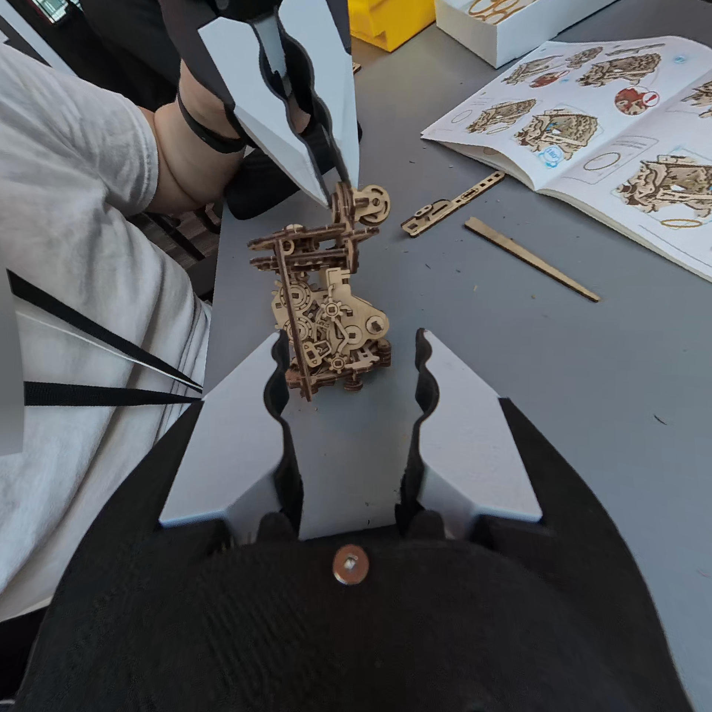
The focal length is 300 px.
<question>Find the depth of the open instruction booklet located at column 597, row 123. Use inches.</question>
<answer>8.1 inches or so.</answer>
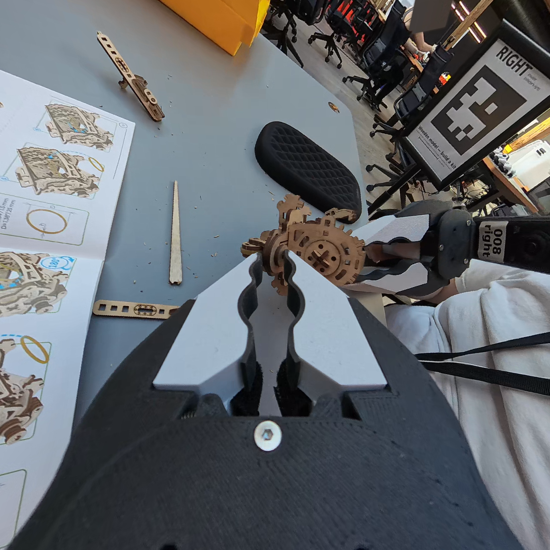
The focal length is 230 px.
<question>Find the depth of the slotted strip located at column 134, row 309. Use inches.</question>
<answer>6.0 inches or so.</answer>
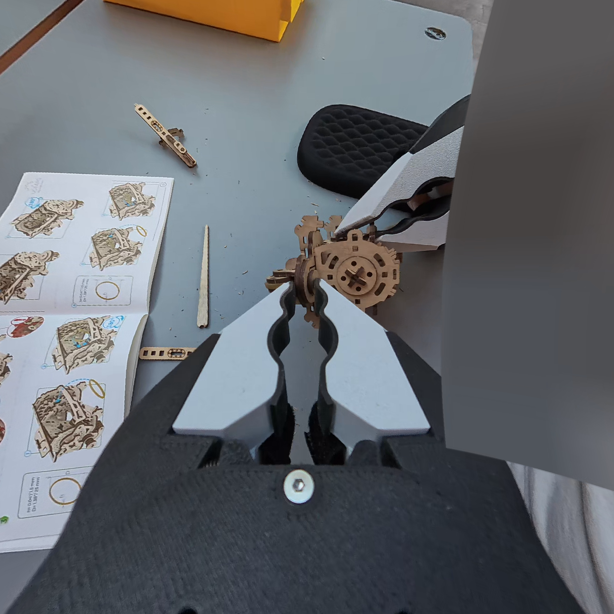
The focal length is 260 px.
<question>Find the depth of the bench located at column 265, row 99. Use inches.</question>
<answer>13.0 inches or so.</answer>
